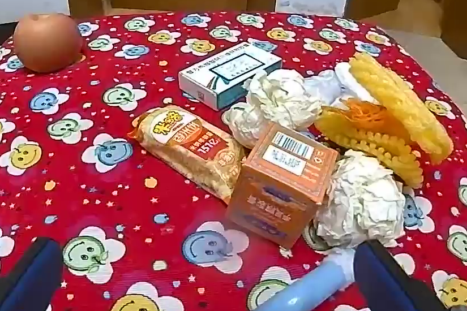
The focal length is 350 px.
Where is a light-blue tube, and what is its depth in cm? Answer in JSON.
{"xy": [296, 298], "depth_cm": 15.2}
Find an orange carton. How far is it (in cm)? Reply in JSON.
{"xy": [285, 188], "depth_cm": 16.8}
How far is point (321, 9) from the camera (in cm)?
154.3
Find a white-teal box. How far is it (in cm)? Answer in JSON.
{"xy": [228, 72], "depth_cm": 30.5}
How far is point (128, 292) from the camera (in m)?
0.176
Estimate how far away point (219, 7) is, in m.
1.745
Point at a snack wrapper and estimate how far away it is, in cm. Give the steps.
Position in the image: (192, 148)
Opposite edges: (175, 170), (207, 122)
Size in pixels = sqrt((207 - 175)^2 + (170 - 122)^2) = 58 px
True size ≈ 4.1 cm
Distance = focal length * true size / size in pixels = 350 * 4.1 / 58 = 24.7 cm
